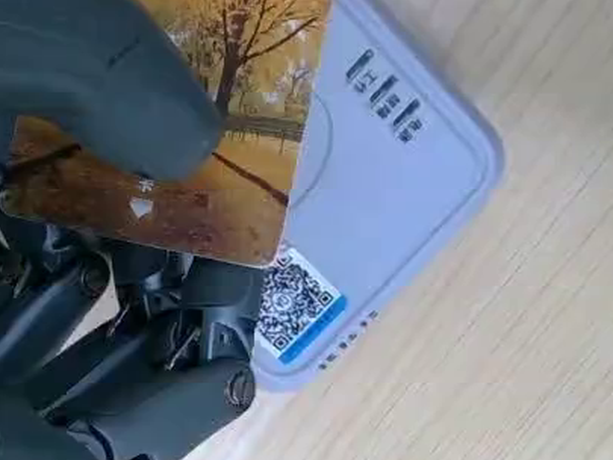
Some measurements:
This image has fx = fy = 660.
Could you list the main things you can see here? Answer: Robot hand, picture card, pale plastic device, QR code sticker, wood-grain surface
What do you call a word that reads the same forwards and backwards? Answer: A palindrome
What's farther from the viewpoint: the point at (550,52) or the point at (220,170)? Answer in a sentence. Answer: The farther one is the point at (550,52).
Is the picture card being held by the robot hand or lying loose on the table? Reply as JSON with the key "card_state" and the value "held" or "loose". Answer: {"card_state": "held"}
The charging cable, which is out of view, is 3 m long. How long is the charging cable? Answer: 3 m
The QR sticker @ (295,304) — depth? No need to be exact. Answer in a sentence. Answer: It's about 16 cm away.
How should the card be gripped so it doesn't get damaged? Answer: Gently by the edges, without bending it
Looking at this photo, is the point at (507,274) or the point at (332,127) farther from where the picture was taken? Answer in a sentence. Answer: The point at (507,274) is further away.
